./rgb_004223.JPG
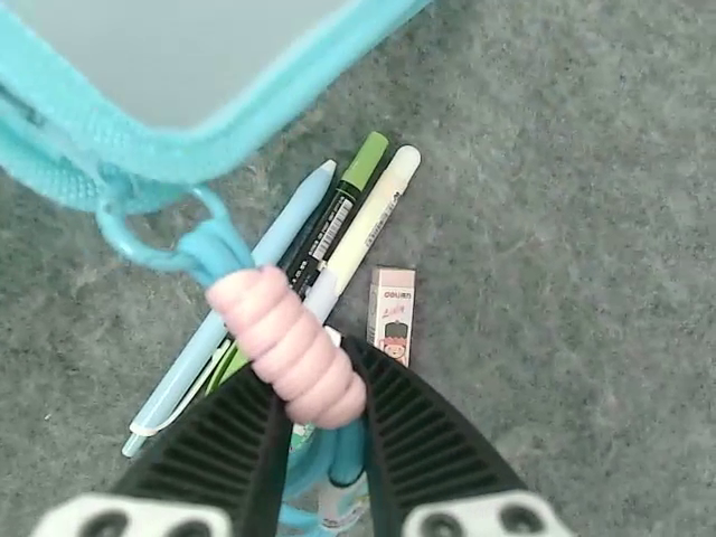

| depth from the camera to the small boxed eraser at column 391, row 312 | 215 mm |
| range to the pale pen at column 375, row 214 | 212 mm |
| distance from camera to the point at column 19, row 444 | 197 mm |
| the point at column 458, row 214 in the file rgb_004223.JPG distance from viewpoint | 228 mm |
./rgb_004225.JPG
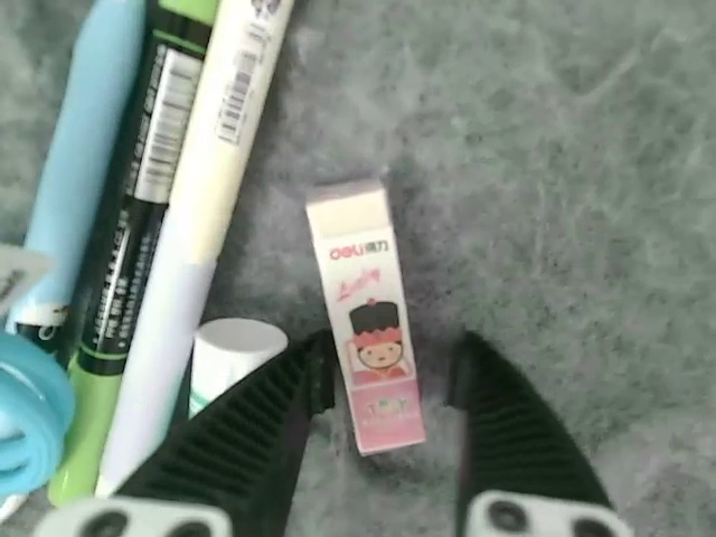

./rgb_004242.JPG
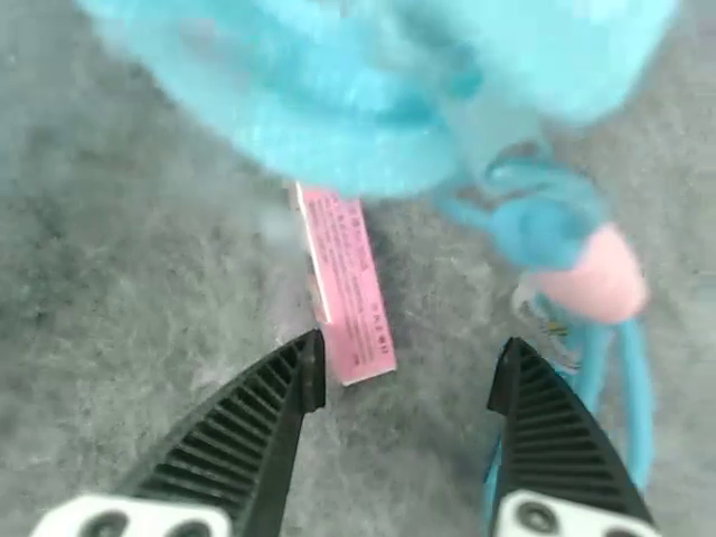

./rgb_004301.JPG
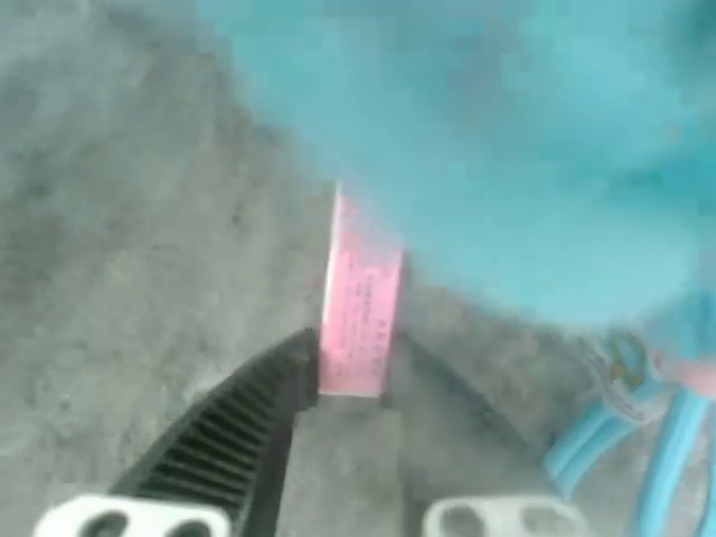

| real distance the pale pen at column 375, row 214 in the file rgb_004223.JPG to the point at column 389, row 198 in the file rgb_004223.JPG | 10 mm |
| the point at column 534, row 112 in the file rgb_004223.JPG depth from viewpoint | 235 mm |
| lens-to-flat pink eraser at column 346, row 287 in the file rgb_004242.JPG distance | 130 mm |
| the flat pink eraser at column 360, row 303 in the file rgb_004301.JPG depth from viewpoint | 116 mm |
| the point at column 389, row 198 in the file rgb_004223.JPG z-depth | 215 mm |
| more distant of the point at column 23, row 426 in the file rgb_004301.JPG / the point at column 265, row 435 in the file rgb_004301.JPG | the point at column 23, row 426 in the file rgb_004301.JPG |
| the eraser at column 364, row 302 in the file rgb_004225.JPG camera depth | 106 mm |
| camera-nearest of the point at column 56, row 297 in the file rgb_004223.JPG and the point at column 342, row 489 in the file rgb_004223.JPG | the point at column 342, row 489 in the file rgb_004223.JPG |
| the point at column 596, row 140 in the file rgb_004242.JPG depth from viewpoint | 158 mm |
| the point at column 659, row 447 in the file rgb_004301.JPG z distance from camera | 140 mm |
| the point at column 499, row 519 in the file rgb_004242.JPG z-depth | 74 mm |
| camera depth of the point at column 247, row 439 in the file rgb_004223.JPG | 91 mm |
